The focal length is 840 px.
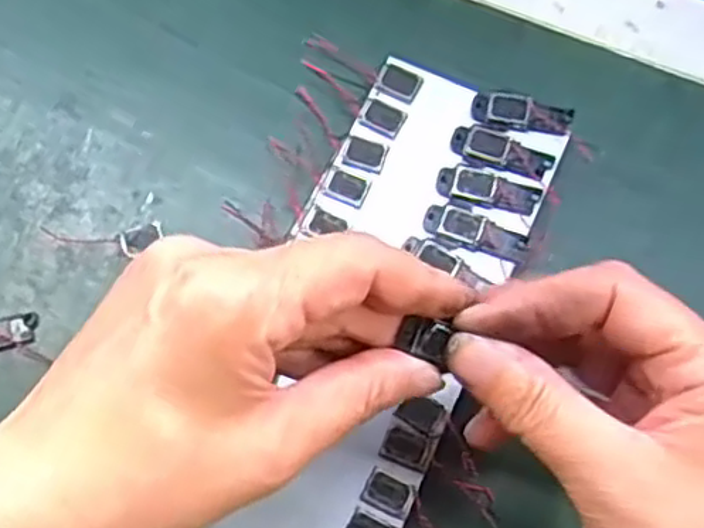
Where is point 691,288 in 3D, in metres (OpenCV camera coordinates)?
(0.142, 0.010, 0.351)

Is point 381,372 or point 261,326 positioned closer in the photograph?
point 261,326

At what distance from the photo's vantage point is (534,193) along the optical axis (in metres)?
0.330

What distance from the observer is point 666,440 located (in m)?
0.223

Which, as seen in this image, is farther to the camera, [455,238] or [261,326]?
[455,238]

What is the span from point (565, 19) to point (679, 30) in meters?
0.050

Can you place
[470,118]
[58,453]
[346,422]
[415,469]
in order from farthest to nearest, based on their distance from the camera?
1. [470,118]
2. [415,469]
3. [346,422]
4. [58,453]

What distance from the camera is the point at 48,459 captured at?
0.669 feet

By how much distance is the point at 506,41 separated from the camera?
37.0 cm

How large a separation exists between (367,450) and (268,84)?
6.16 inches

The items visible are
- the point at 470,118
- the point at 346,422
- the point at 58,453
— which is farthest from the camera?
the point at 470,118

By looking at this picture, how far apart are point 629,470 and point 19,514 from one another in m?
0.153

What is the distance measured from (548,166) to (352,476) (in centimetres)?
14.2

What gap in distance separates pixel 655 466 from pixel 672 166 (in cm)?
18.2

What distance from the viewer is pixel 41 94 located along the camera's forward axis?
0.355 m

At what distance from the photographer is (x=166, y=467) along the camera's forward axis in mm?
205

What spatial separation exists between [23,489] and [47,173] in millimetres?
174

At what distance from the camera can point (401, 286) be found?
0.228 meters

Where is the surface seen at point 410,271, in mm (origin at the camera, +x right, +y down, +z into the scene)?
(16, 2, 230)

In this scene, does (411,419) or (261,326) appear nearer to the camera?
(261,326)

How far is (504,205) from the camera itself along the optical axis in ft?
1.075

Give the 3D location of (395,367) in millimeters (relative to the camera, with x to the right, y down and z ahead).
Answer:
(13, 30, 243)

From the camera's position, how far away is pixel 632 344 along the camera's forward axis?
0.234 metres
